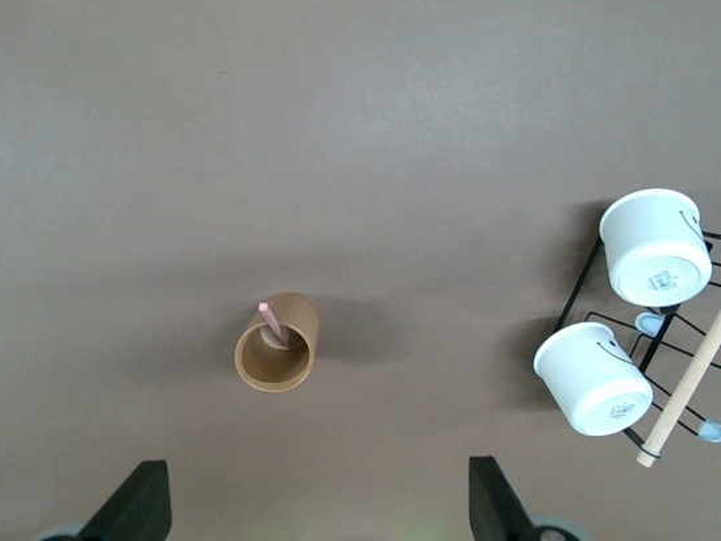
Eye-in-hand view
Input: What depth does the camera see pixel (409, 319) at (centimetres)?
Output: 64.7 cm
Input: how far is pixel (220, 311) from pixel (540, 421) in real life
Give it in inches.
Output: 17.5 in
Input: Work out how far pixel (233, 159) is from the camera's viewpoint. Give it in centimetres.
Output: 60.6 cm
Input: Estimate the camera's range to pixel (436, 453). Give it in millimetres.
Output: 686 mm
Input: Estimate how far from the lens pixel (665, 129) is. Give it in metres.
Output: 0.598 m
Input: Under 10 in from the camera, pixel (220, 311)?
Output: No
